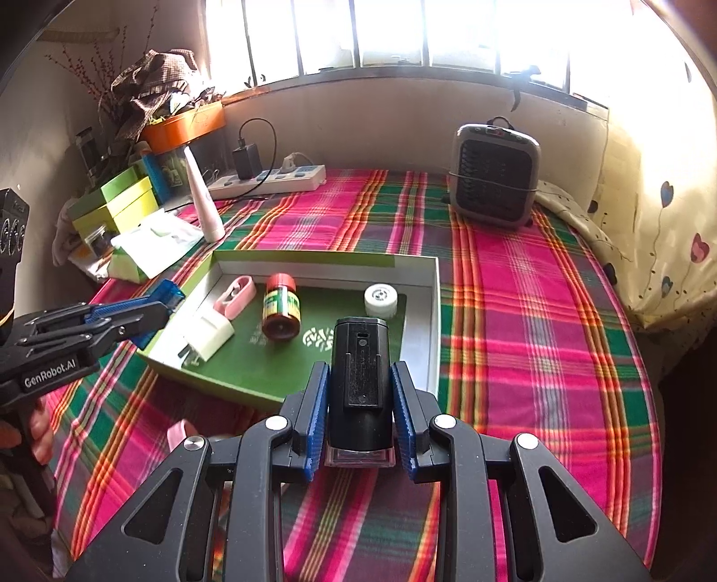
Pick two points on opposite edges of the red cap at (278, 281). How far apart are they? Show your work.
True size ≈ 2.5 cm
Opposite edges: (267, 281), (295, 283)
Size in the image = √((295 - 267)² + (283 - 281)²) = 28 px
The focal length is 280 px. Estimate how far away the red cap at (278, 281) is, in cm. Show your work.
Depth = focal length × true size / size in the image = 280 × 2.5 / 28 = 25.0 cm
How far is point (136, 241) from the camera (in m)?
0.299
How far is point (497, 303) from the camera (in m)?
0.236
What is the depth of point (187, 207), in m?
0.504
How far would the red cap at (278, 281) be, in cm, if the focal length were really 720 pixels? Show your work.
Depth = focal length × true size / size in the image = 720 × 2.5 / 28 = 64.3 cm
